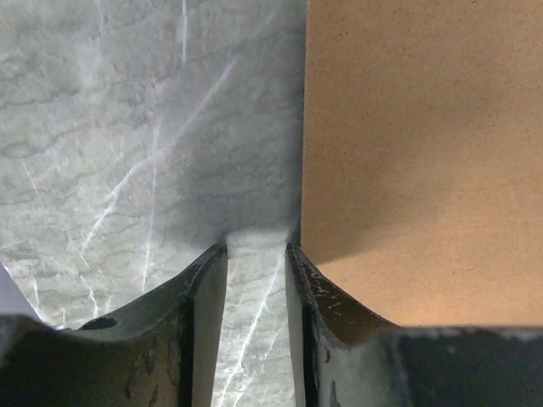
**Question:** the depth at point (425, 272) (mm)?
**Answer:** 154

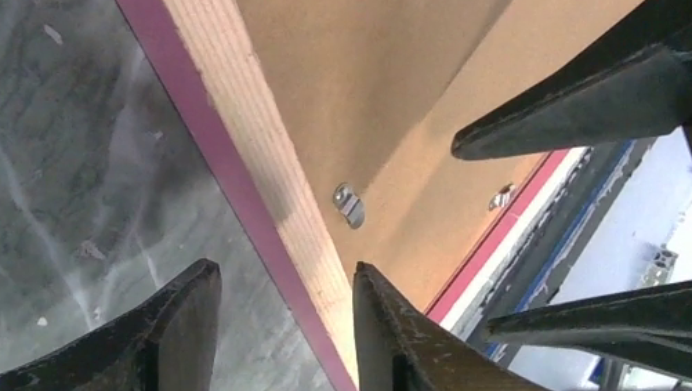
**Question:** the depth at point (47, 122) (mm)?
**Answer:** 120

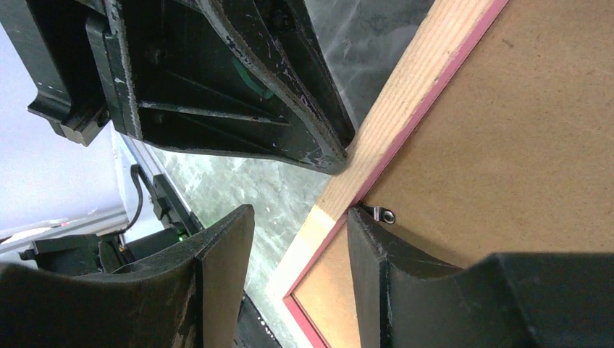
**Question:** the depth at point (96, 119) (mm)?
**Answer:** 102

